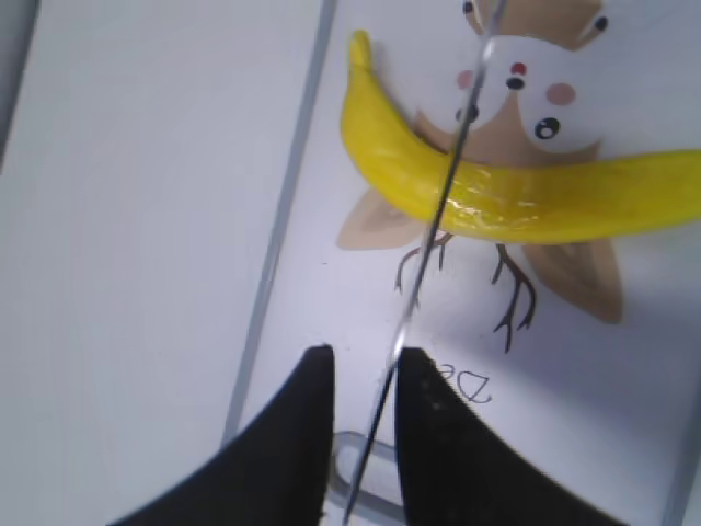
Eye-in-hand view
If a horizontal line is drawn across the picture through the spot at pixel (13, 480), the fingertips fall above it.
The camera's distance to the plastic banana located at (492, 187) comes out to 0.230 m.
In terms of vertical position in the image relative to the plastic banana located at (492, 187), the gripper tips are further down.
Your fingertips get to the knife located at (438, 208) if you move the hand 0.035 m right, 0.005 m up and 0.127 m forward.
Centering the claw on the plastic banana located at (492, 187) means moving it 0.056 m right and 0.015 m up.
